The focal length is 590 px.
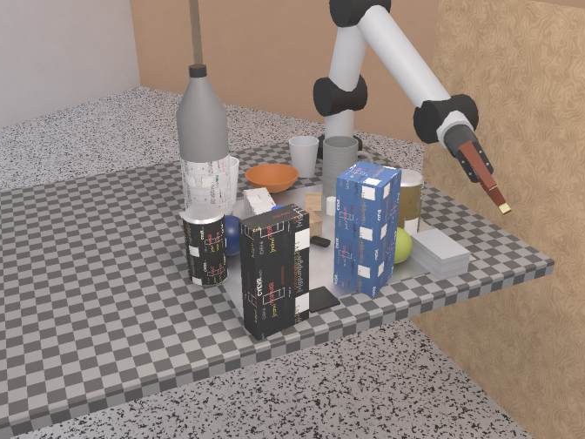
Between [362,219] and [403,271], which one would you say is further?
[403,271]

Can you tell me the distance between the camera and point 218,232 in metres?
0.922

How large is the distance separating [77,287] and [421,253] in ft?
1.881

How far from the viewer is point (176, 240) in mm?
1096

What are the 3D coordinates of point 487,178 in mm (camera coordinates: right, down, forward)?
(330, -70, 1017)

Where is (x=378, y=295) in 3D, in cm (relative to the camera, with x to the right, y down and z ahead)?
(13.4, 12.0, 93.8)

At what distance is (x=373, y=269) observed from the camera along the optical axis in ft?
2.989

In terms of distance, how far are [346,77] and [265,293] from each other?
691 millimetres

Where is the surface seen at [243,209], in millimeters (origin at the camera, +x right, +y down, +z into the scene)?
(-100, -20, 1206)

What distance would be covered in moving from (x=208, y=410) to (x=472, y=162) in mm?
1058

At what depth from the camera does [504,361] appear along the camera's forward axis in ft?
5.392

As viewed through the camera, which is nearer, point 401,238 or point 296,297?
point 296,297

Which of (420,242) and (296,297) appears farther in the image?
(420,242)

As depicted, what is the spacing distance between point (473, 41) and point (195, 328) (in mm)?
1059

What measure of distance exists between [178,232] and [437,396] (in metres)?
1.005

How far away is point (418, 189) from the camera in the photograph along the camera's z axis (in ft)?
3.459

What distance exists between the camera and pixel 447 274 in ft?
3.203

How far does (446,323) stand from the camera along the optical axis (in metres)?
1.860

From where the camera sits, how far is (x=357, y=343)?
6.368 ft

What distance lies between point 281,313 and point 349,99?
68.1cm

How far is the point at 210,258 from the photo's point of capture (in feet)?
3.058
